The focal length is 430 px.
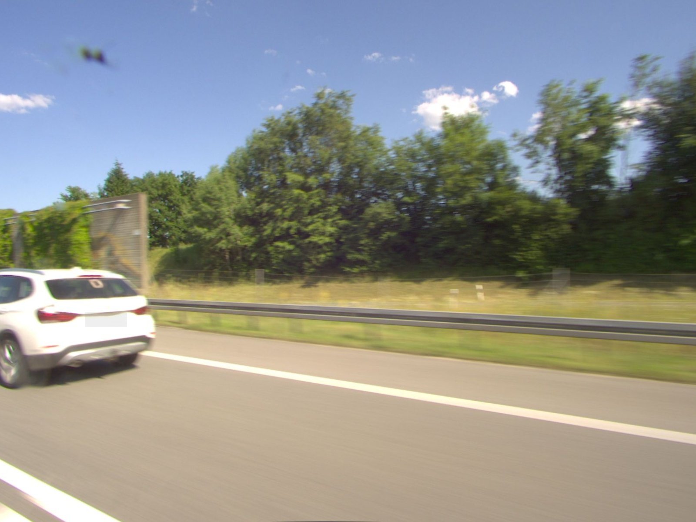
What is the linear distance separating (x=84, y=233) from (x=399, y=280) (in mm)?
23670

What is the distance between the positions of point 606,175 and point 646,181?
3410 millimetres

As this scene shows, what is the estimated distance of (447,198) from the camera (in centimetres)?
3307

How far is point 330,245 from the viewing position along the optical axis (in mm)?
38981

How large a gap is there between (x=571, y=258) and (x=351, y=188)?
18713mm

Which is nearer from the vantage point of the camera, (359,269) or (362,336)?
(362,336)

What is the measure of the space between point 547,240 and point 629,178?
723cm

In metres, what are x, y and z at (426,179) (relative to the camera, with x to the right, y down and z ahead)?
(6.24, -6.22, 34.50)

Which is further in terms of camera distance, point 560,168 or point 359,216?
point 359,216

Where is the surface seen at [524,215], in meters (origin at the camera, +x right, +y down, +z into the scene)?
(12.13, -3.02, 30.20)

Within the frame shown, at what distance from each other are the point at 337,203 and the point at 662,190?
75.8 feet

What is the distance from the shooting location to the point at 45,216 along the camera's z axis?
18.2 m

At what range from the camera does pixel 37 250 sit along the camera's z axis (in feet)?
63.0

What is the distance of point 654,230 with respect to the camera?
2753 centimetres

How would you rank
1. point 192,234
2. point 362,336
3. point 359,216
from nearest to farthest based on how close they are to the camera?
point 362,336 < point 359,216 < point 192,234

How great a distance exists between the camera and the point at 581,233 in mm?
29282

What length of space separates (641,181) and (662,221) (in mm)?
2638

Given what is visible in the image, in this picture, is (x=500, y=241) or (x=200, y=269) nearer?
(x=500, y=241)

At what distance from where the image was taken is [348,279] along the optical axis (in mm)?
37619

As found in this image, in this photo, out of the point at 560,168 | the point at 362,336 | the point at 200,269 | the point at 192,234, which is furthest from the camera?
the point at 200,269

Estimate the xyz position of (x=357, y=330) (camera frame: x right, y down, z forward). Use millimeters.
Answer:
(221, 1619, 10290)

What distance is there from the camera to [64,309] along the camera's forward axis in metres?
4.88

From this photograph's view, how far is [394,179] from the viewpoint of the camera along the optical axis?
3594cm
